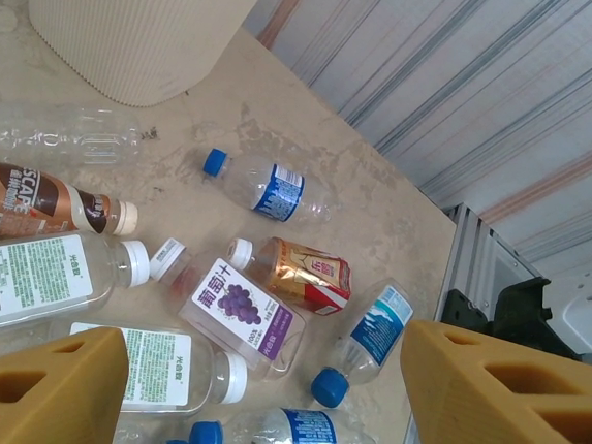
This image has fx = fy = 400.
Would lifting the white-green bottle located at (153, 367) straight up in the picture leave it on the left side of the image?
Yes.

Making a two-panel strip of the grape bottle located at (241, 310) and the brown bottle located at (25, 196) arranged as they are in the photo, which panel goes on the right, the brown bottle located at (25, 196) or the grape bottle located at (241, 310)?
The grape bottle.

If a reach ended at the white-green bottle located at (153, 367) instead of the brown bottle located at (25, 196), which way must the arm go to fix it, left or right?
Left.

If someone viewed this photo upside down, would the brown bottle located at (25, 196) look higher than the grape bottle located at (241, 310) to them?
No.

